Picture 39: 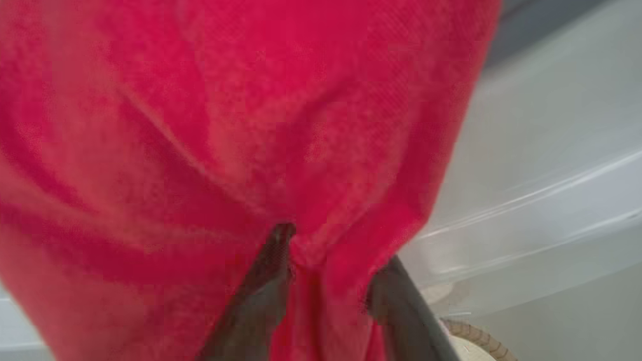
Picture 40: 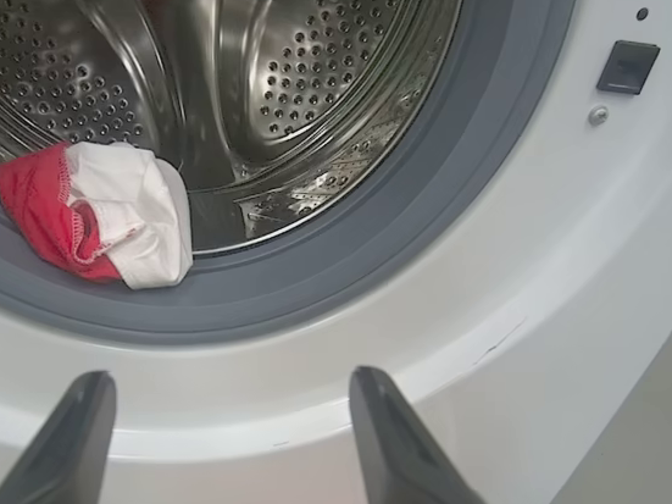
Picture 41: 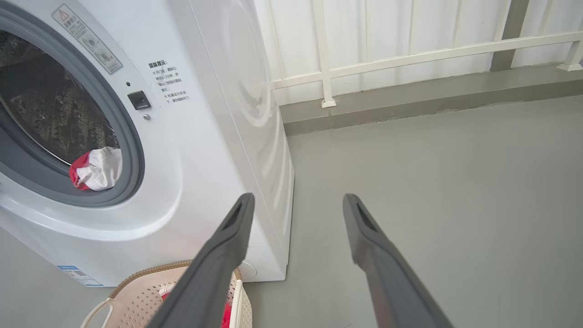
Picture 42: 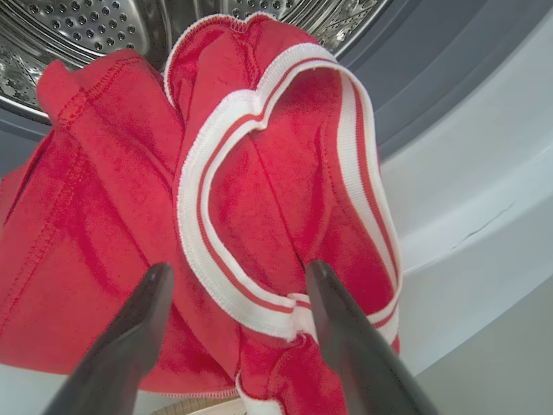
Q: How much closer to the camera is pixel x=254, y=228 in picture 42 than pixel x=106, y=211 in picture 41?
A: 29.9 cm.
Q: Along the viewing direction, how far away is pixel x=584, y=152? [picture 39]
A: 12.0 cm.
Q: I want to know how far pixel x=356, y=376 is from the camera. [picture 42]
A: 7.1 cm.
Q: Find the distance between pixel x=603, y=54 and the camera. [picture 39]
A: 9.5 cm.
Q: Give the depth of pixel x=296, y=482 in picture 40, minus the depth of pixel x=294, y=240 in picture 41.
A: -28.4 cm.
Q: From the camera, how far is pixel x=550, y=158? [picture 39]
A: 12.5 cm.
